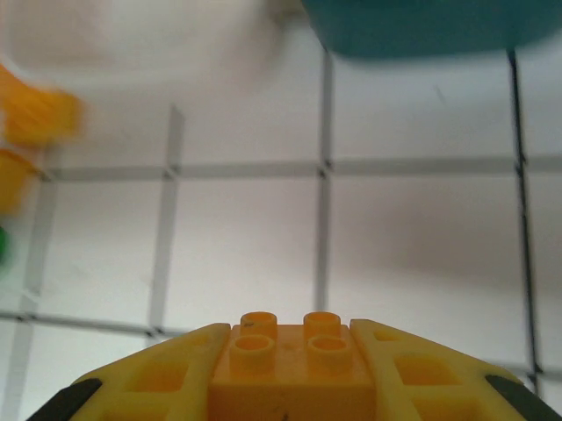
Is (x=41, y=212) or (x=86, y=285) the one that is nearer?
(x=86, y=285)

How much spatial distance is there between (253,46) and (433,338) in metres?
0.201

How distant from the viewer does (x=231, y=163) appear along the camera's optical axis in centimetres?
21.5

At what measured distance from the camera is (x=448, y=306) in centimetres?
17.1

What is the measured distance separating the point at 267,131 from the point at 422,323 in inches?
5.43

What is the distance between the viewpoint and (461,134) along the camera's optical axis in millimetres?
184

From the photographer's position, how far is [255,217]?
20.5 cm

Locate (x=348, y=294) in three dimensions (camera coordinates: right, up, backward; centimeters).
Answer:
(3.6, -4.3, -18.4)

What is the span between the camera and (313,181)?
0.655ft

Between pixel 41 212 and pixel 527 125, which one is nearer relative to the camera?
pixel 527 125

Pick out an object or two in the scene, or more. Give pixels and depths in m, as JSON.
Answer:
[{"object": "yellow-orange lego brick", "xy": [290, 355], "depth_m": 0.073}, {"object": "teal tray", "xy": [421, 22], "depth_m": 0.145}]

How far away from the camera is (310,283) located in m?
0.190

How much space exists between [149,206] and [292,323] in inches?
4.63

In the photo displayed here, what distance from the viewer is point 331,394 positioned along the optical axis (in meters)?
0.061

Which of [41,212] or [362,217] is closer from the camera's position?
[362,217]

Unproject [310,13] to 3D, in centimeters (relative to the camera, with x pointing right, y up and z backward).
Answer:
(1.4, 9.4, -16.1)

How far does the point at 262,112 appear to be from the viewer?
0.215 metres

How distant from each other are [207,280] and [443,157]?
149mm
